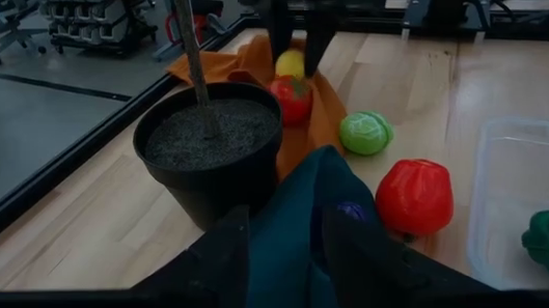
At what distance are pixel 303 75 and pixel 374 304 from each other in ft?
1.205

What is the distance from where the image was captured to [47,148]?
79.43 inches

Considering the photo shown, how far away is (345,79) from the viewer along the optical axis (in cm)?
49.8

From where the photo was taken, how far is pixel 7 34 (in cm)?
341.4

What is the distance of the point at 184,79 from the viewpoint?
52.1 centimetres

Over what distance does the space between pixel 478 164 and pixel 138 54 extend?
10.685ft

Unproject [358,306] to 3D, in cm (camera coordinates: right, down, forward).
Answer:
(2.0, 3.6, 7.9)

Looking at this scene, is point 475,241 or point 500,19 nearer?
point 475,241

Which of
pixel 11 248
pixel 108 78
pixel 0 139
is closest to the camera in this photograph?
pixel 11 248

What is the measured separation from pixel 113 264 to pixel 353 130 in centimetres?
25.9

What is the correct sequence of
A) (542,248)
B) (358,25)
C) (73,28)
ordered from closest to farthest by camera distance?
1. (542,248)
2. (358,25)
3. (73,28)

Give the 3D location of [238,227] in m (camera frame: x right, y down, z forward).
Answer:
(-0.010, 0.019, 0.088)

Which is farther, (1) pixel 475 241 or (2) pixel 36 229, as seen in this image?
(2) pixel 36 229

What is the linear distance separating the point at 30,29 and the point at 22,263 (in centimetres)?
422.7

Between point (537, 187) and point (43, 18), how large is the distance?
178.25 inches

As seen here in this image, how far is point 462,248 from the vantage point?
0.884ft

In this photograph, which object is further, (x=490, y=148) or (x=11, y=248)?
(x=490, y=148)

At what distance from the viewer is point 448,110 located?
0.415 metres

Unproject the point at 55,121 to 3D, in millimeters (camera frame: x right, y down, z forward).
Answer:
(-1535, -226, 2271)

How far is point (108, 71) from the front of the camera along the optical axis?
2858 mm

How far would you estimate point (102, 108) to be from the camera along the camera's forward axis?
92.88 inches

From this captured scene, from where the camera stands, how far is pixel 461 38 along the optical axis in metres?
0.559

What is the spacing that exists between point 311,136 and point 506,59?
351 mm
